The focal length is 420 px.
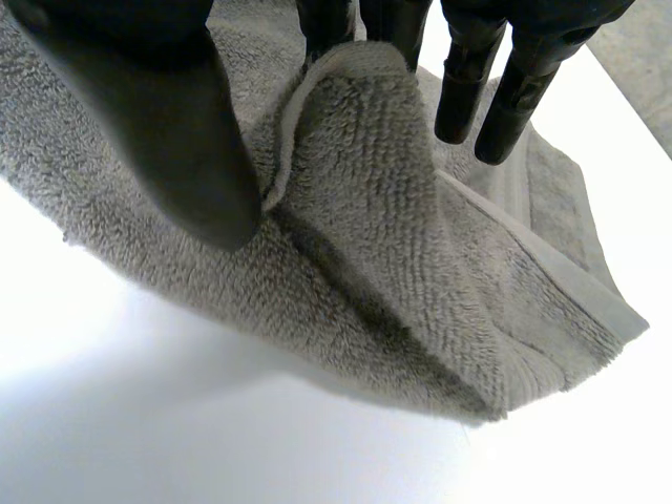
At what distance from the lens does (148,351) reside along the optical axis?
23.1cm

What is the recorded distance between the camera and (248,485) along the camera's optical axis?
8.74 inches

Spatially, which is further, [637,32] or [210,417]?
[637,32]

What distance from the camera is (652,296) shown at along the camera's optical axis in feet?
1.324

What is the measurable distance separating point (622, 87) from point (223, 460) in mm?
686

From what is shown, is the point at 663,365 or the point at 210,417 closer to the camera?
the point at 210,417

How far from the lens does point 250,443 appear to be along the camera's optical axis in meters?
0.230

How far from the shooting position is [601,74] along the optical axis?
0.581 metres

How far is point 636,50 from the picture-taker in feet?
1.859

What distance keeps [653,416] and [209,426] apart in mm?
356

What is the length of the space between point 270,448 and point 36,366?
0.131 m

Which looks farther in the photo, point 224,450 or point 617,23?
point 617,23

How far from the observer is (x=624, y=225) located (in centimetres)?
43.4

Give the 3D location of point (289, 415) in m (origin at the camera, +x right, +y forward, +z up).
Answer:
(-0.025, 0.242, -0.098)

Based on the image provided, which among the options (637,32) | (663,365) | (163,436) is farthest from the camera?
(637,32)

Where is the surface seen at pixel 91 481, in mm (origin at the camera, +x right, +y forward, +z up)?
(-119, 203, -115)

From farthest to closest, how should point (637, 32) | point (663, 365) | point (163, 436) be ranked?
point (637, 32) → point (663, 365) → point (163, 436)

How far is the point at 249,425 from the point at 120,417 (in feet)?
0.222

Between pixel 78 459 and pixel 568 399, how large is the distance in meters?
0.331

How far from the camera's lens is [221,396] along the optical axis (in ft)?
0.767

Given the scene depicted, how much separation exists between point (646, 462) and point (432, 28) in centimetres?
45.1

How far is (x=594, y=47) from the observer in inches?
23.92

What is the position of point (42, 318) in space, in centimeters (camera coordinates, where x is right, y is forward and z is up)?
(-15.7, 22.1, -3.8)
